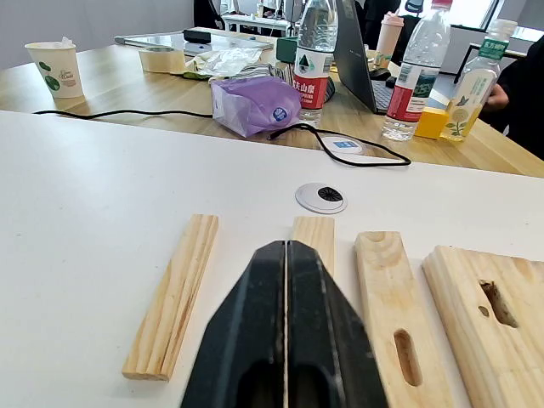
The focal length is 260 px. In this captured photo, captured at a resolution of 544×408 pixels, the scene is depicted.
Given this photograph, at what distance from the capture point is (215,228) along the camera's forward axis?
0.234 metres

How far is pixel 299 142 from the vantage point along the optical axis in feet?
1.431

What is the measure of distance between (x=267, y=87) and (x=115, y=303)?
397 millimetres

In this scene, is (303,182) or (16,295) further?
(303,182)

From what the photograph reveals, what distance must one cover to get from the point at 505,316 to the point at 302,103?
432mm

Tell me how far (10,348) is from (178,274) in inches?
3.90

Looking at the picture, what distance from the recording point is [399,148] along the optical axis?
1.579ft

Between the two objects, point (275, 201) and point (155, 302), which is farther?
point (275, 201)

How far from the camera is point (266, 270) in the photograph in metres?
0.077

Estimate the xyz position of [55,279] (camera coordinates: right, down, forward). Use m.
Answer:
(-0.161, 0.039, 0.184)

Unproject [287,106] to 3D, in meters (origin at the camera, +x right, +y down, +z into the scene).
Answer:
(0.012, -0.205, 0.447)

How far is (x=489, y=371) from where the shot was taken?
14.0 centimetres

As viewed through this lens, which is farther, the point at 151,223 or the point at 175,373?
the point at 151,223

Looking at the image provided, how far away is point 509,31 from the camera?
411 mm

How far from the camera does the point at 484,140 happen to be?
57.3 centimetres

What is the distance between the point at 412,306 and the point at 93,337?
0.662 ft

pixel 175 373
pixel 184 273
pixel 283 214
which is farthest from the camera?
pixel 283 214

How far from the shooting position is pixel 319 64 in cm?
43.9

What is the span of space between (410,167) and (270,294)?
15.09 inches

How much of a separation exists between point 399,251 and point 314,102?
0.361 metres

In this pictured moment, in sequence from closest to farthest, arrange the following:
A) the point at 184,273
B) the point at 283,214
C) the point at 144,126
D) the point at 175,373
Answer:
the point at 175,373 < the point at 184,273 < the point at 283,214 < the point at 144,126

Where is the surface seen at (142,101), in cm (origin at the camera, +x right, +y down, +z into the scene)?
(-27.5, -24.5, 51.4)

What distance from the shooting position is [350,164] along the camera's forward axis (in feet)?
1.200
